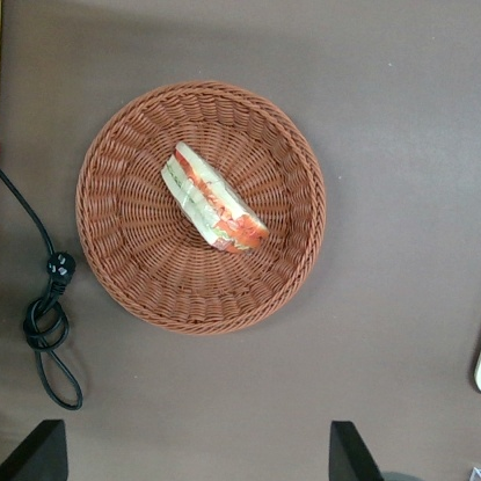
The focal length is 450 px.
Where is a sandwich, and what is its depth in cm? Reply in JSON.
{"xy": [212, 211], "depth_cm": 46.1}
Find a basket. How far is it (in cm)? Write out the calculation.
Position in the image: (128, 279)
Edge pixels: (200, 82), (200, 333)
Apparent size = 333 - 82 = 251 px
Physical size ≈ 28.9 cm
Distance = focal length * physical size / apparent size = 450 * 28.9 / 251 = 51.8 cm
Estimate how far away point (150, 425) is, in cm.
64.7
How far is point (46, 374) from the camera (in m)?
0.64
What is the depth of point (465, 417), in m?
0.62
